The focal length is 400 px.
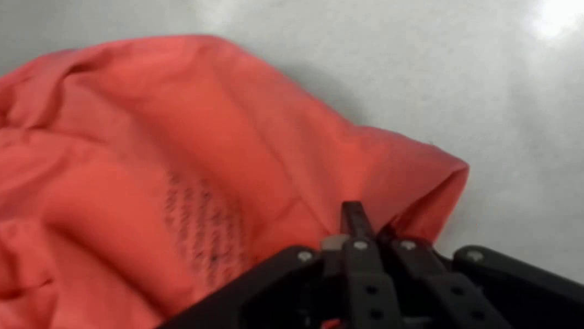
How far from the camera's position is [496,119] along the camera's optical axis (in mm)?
230

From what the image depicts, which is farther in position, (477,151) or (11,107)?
(11,107)

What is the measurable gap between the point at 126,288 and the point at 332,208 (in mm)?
169

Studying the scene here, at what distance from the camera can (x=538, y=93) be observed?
0.22 meters

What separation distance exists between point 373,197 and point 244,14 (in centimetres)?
13.9

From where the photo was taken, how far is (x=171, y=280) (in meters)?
0.27

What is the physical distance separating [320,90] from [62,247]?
0.658 feet

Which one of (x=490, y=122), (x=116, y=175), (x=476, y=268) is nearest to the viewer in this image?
(x=476, y=268)

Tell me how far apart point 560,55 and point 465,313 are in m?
0.19

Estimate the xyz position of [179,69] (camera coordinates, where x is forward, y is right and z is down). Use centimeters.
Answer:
(24.6, -6.9, -5.8)

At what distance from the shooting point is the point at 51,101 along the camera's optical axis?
0.832ft

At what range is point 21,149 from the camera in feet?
0.87

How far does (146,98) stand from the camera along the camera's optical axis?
0.25 m

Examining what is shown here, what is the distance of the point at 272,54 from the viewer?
241 millimetres

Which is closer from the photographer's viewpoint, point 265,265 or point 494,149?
point 265,265

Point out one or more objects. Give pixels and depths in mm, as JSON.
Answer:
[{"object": "peach sweat shirt", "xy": [195, 109], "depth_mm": 251}]

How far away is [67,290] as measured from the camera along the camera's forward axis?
0.862ft

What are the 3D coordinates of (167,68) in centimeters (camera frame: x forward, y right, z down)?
(24.6, -7.6, -5.8)
